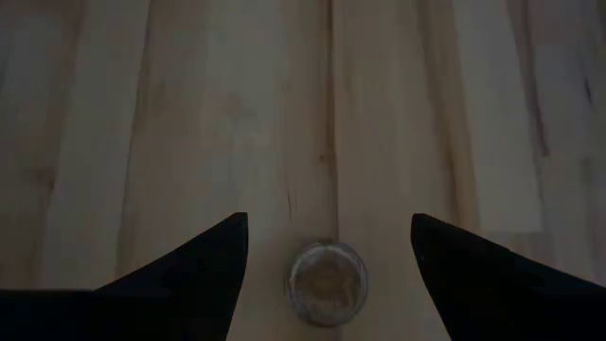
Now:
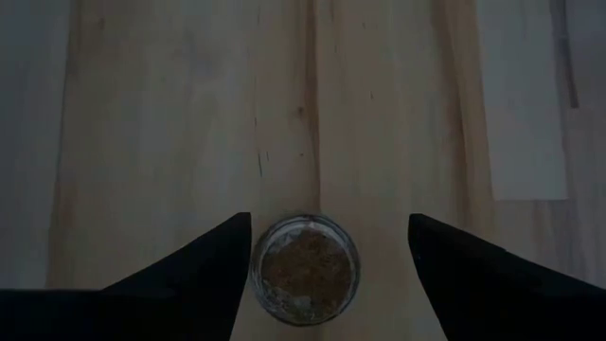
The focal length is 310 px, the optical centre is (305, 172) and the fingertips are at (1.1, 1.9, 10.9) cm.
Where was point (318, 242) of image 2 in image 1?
[335, 261]
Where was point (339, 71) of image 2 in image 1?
[353, 124]
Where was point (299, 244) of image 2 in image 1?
[321, 263]
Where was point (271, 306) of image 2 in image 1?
[304, 309]
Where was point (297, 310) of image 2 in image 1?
[322, 314]
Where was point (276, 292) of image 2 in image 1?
[306, 300]
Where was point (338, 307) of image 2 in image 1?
[352, 310]
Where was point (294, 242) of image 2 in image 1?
[318, 261]
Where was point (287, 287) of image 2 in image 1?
[314, 296]
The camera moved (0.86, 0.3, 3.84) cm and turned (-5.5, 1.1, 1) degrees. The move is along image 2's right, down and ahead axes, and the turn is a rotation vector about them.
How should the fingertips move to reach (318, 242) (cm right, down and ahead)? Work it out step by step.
In image 1: (335, 261)
Lens distortion: small
Without the rotation = (335, 261) rotated by (5.5, -1.1, -1) degrees = (330, 229)
Shift in y = 229 - 242 = -13 px
Pixels from centre = 229 - 172 = 57 px
Depth = (focal length · move down - pixels from centre · move ahead) / shift = (310 · 0.3 - 57 · 3.84) / (-13) = (93 - 218.88) / (-13) = -125.88 / (-13) = 9.7 cm
Right of the camera = (x - centre x) · depth / focal length = (318 - 305) · 9.7 / 310 = 0.4 cm
Down from the camera = (y - centre y) · depth / focal length = (242 - 172) · 9.7 / 310 = 2.2 cm
From the fingertips = (right, down, depth) - fingertips = (0.4, 2.2, 9.7) - (1.1, 1.9, 10.9) = (-0.7, 0.3, -1.2) cm
Between the fingers? yes
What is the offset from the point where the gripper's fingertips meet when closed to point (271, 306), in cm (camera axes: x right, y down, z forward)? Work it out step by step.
In image 1: (304, 309)
Lens distortion: small
Without the rotation = (304, 309) rotated by (5.5, -1.1, -1) degrees = (300, 275)
Shift in y = 275 - 306 = -31 px
Pixels from centre = 275 - 172 = 103 px
Depth = (focal length · move down - pixels from centre · move ahead) / shift = (310 · 0.3 - 103 · 3.84) / (-31) = (93 - 395.52) / (-31) = -302.52 / (-31) = 9.8 cm
Right of the camera = (x - centre x) · depth / focal length = (271 - 305) · 9.8 / 310 = -1.1 cm
Down from the camera = (y - centre y) · depth / focal length = (306 - 172) · 9.8 / 310 = 4.2 cm
From the fingertips = (right, down, depth) - fingertips = (-1.1, 4.2, 9.8) - (1.1, 1.9, 10.9) = (-2.2, 2.3, -1.1) cm
Between the fingers? no
